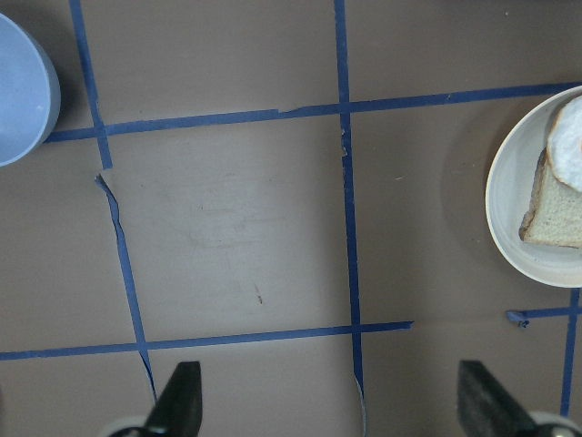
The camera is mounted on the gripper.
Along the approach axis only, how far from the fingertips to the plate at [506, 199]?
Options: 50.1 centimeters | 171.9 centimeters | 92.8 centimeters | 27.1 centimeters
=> 27.1 centimeters
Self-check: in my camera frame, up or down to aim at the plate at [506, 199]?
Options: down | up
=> up
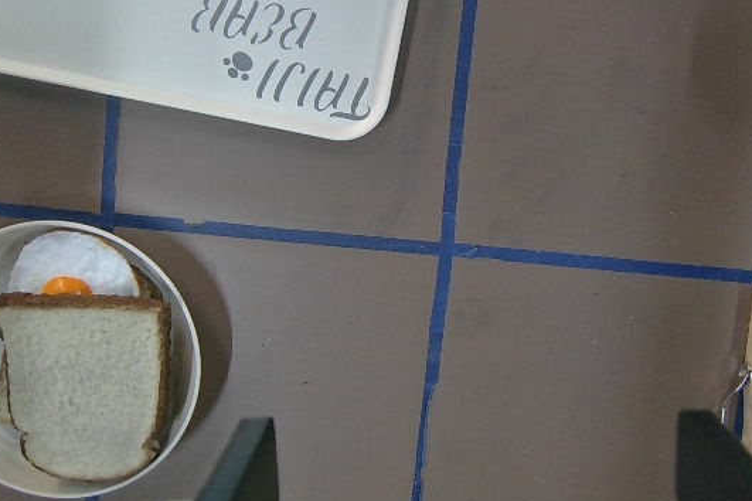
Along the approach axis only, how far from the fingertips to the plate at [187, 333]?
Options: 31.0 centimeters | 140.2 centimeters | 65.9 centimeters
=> 31.0 centimeters
